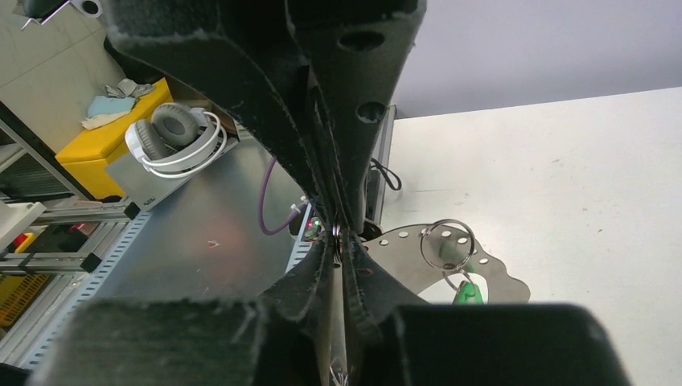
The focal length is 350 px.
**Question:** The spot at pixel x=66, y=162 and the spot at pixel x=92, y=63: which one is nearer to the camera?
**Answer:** The spot at pixel x=66, y=162.

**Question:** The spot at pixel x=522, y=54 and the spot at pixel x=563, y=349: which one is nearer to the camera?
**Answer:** The spot at pixel x=563, y=349.

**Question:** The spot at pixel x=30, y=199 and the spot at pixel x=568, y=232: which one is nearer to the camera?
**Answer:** The spot at pixel x=568, y=232.

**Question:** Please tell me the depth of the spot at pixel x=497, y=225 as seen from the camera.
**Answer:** 459 millimeters.

